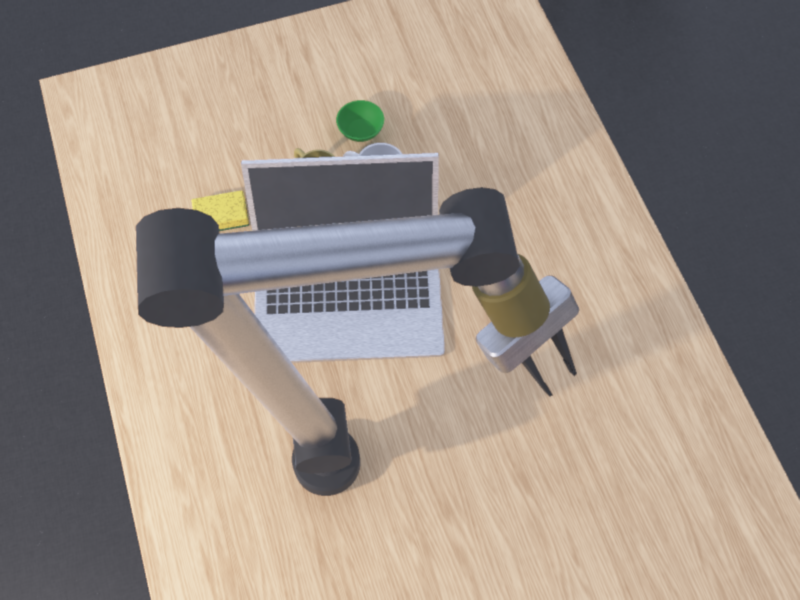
In camera coordinates, the sponge at pixel 224,209 has a depth of 165 centimeters.
The laptop at pixel 356,305 lies at roughly 159 centimeters from the camera.
Measured from the camera, the bowl at pixel 360,120 is 176 centimeters away.
The direct distance between the bowl at pixel 360,120 and the laptop at pixel 356,305 works out to 37 centimeters.
Depth-wise, of pixel 335,359 and pixel 311,280, the nearer is pixel 311,280.
The estimated depth of pixel 539,272 from the camera is 163 centimeters.
By my estimate, pixel 321,408 is 126 centimeters from the camera.
Pixel 376,288 lies at roughly 160 centimeters from the camera.
